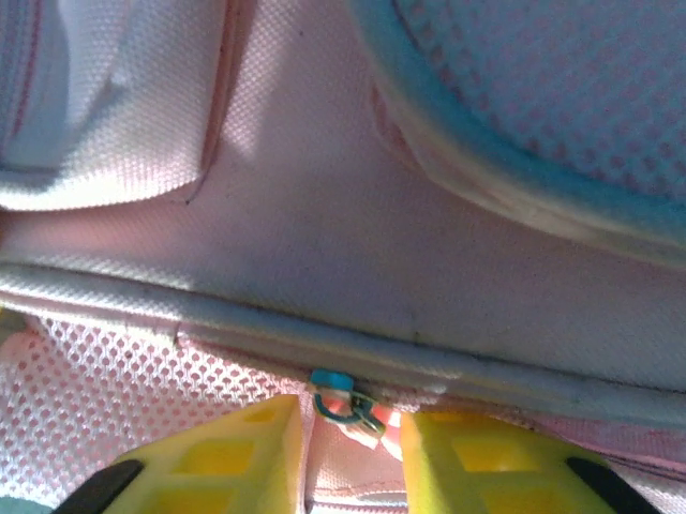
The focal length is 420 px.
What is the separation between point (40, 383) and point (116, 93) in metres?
0.06

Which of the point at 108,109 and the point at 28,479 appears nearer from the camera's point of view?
the point at 108,109

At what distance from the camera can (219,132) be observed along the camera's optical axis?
2.71 inches

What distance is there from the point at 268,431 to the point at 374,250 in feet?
0.12

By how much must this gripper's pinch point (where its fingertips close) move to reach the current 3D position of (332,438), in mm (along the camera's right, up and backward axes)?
(-4, -2, 6)

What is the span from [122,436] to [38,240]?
4.2 cm

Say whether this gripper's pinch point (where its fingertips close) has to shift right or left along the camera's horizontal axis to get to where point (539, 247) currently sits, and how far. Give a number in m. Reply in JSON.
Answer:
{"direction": "right", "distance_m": 0.031}

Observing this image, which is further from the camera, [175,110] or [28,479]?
[28,479]

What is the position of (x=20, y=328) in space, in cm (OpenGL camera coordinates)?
(-6.5, -1.4, -8.4)

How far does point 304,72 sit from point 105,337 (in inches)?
2.47

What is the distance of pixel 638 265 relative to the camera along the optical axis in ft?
0.22

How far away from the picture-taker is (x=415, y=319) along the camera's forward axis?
0.07 m

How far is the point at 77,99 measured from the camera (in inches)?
2.44

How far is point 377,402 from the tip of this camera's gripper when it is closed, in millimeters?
23

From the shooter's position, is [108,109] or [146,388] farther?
[146,388]

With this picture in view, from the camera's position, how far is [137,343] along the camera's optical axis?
0.265ft

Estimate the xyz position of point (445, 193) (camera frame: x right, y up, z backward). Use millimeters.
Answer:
(16, 11, -67)

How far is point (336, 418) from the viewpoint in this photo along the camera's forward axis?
75mm

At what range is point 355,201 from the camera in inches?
2.71

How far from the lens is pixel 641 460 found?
0.07m

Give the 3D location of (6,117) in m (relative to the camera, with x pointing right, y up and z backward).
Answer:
(-0.052, 0.022, -0.064)

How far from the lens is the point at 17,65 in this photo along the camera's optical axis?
63 millimetres

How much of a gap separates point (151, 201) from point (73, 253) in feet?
0.05
